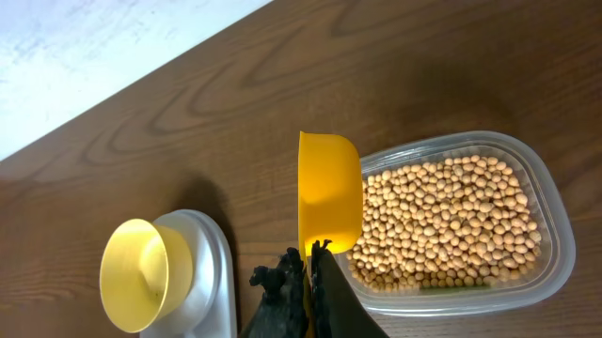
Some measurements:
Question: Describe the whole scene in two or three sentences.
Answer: A dark gripper is over a brown wood-grain table, with a yellow object in front of it. To the right is a clear container of small, round, tan beans, and to the left a yellow cup sits on a pale grey and white object. A plain white area fills the upper left corner.

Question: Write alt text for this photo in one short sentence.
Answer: A dark gripper and a yellow object above a wooden table, beside a clear container of tan beans and a yellow cup.

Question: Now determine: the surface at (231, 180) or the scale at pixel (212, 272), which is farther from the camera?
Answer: The surface at (231, 180), I'd say.

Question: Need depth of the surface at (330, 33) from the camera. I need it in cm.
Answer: Around 36.9 cm.

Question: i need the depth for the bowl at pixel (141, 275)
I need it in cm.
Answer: 37.9 cm or so.

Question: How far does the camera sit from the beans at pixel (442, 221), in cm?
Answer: That's 22.6 cm.

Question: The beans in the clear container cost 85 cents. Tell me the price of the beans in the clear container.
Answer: The beans cost 85 cents.

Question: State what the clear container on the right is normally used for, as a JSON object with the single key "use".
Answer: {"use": "holding or storing things"}

